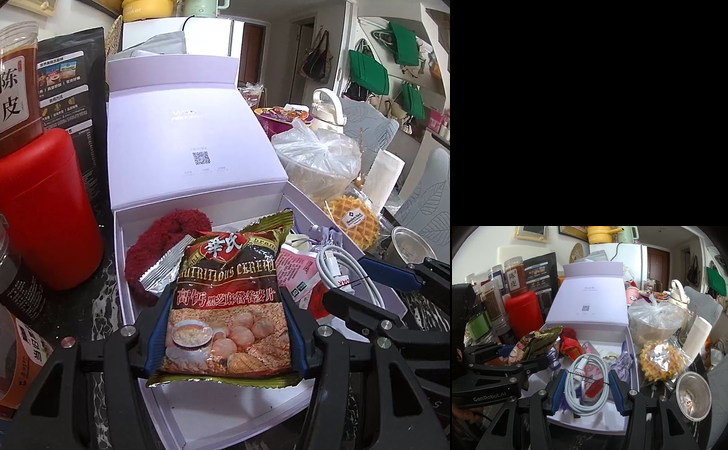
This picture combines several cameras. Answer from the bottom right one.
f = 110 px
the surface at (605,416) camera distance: 14 centimeters.
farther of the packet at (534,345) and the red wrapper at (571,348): The red wrapper.
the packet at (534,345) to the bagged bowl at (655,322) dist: 22 centimeters.
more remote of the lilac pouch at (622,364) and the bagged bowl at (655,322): The bagged bowl.
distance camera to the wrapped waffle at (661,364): 16 centimeters.
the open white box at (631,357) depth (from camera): 17 centimeters.
